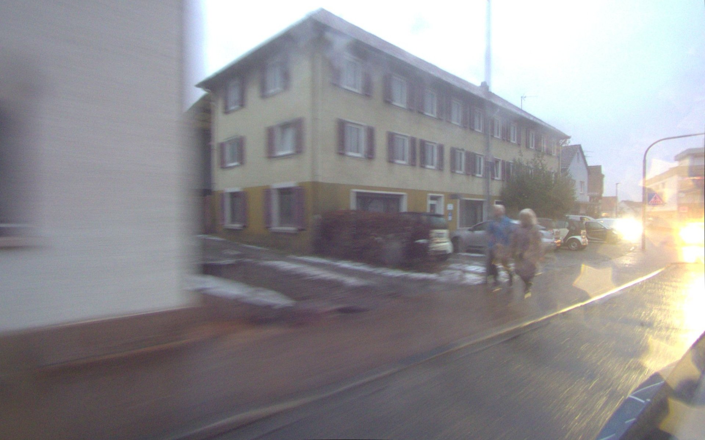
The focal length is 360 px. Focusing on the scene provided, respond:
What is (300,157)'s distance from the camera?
12790 millimetres

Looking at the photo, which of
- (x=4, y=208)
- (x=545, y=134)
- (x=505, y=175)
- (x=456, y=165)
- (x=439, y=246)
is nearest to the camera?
(x=4, y=208)

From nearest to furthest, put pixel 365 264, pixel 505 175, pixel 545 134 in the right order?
pixel 365 264 < pixel 505 175 < pixel 545 134

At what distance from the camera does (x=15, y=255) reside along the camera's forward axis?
324cm

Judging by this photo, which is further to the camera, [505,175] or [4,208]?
[505,175]

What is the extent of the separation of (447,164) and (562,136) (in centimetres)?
1692

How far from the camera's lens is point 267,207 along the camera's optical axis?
14310 mm

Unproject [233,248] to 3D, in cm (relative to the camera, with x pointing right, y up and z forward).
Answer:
(-417, -114, 1332)

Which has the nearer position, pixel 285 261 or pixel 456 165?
pixel 285 261

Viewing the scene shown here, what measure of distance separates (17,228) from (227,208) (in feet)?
45.5

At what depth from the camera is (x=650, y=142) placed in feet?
68.0

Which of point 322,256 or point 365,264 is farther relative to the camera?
point 322,256

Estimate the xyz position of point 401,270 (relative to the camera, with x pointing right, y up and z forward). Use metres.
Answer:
(1.37, -1.33, 9.28)

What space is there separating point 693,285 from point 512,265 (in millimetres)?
5174

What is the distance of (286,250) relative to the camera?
12860 mm

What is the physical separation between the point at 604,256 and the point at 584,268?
5002 millimetres

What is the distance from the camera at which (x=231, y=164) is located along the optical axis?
16726 millimetres

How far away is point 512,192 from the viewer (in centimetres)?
2205

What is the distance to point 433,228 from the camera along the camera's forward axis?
375 inches

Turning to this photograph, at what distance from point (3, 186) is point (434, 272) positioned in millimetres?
7942

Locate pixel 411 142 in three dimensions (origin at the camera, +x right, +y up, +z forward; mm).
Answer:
(2802, 3110, 16032)

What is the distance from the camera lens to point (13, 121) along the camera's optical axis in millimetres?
3401

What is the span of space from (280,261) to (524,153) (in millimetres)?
20076
